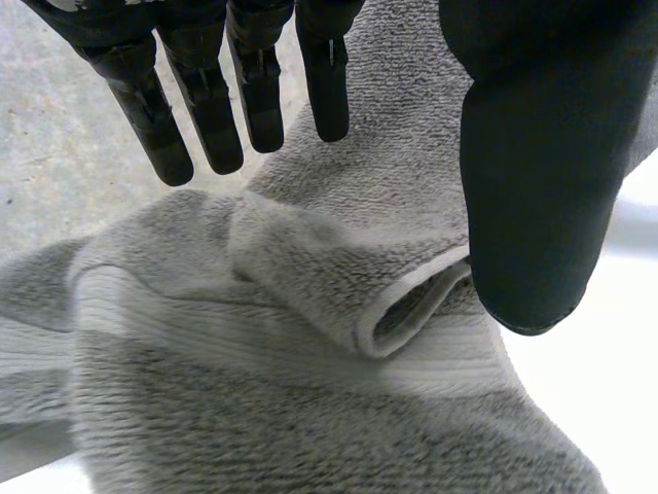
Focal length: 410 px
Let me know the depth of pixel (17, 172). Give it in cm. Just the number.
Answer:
55.5
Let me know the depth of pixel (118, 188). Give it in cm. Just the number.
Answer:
61.6
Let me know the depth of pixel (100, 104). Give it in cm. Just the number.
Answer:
58.3
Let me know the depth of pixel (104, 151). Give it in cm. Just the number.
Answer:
59.8
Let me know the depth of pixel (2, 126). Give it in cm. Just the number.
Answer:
53.8
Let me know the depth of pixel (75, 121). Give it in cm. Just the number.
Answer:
57.3
